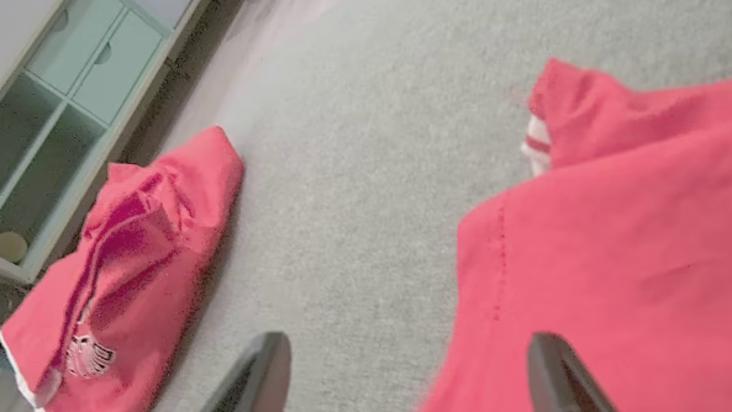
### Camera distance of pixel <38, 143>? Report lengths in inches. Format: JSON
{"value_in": 79.6}

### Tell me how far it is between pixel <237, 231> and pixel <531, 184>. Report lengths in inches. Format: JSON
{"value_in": 9.2}

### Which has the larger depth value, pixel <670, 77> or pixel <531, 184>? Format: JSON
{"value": "pixel <670, 77>"}

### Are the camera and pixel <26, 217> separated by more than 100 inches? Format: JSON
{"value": false}

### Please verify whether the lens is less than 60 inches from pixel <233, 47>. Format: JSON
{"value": false}

